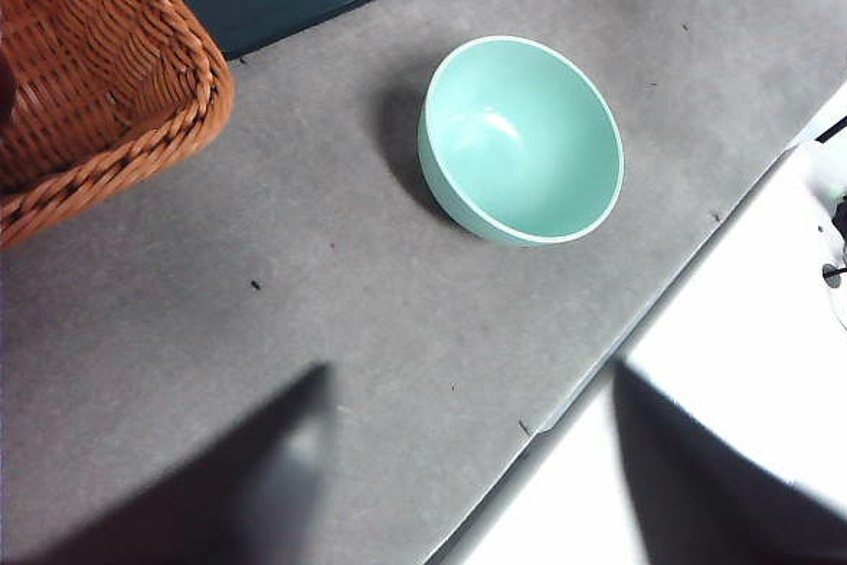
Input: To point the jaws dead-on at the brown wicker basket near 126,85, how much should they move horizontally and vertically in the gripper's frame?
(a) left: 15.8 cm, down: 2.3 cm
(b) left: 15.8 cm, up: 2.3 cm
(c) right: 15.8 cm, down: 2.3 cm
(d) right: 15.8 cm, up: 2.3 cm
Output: (b)
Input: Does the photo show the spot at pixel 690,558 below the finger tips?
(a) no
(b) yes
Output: (b)
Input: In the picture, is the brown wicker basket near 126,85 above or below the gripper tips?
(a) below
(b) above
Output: (b)
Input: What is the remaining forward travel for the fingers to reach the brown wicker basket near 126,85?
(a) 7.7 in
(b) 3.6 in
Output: (a)
